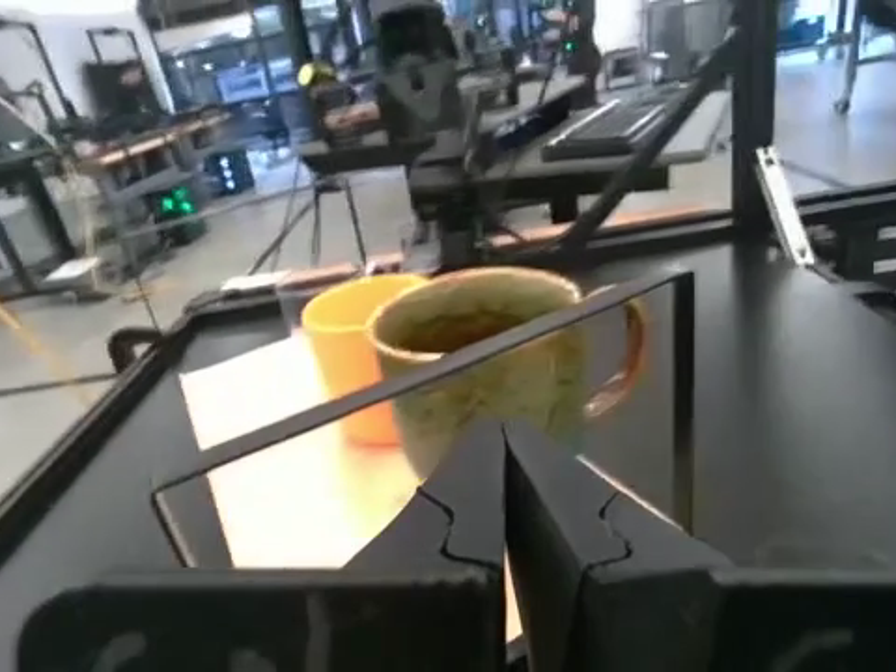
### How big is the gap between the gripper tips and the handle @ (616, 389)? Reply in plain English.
Measured at the fingertips, my distance to the handle @ (616, 389) is 9.1in.

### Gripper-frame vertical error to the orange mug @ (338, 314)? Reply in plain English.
The gripper's vertical error to the orange mug @ (338, 314), expressed in its own frame, is 2.7in down.

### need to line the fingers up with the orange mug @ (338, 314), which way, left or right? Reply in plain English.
Relative to the end effector, the orange mug @ (338, 314) falls on the left.

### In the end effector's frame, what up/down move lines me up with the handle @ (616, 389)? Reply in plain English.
For the arm to point straight at the handle @ (616, 389), its up/down shift in the end effector's frame is 3.2in down.

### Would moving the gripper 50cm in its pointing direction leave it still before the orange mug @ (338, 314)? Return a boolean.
False

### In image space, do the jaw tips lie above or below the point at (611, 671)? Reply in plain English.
In the photo, the jaw tips are above the point at (611, 671).

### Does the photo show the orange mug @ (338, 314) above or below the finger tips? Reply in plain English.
The orange mug @ (338, 314) appears above the finger tips in the photo.

